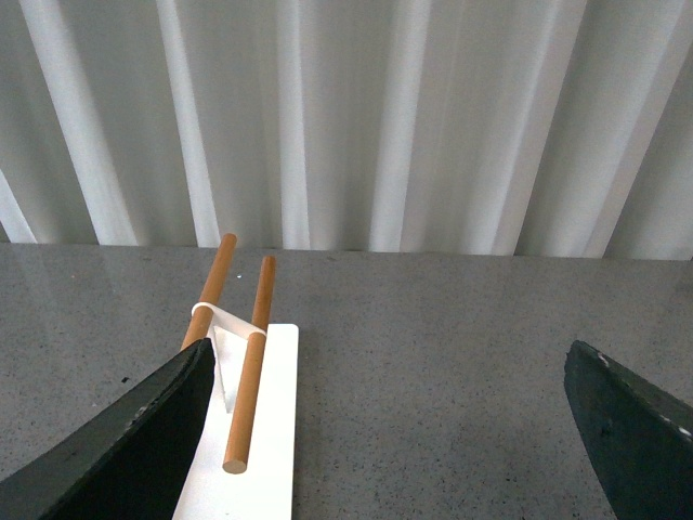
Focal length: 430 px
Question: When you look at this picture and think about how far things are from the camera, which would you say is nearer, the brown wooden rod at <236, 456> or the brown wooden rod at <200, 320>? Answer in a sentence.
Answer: Between the brown wooden rod at <236, 456> and the brown wooden rod at <200, 320>, the one more in the foreground is the brown wooden rod at <236, 456>.

